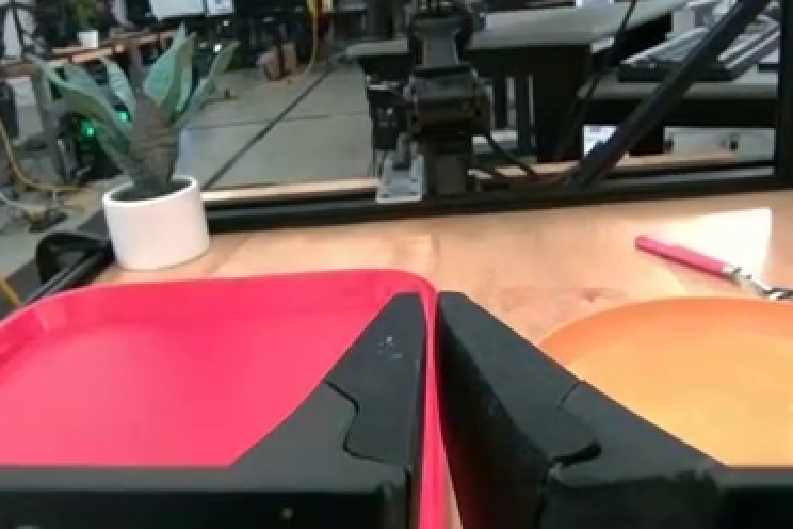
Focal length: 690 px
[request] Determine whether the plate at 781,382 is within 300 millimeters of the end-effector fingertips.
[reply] No
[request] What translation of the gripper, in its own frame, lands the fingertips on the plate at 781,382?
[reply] 231 millimeters to the right, 173 millimeters down, 248 millimeters forward
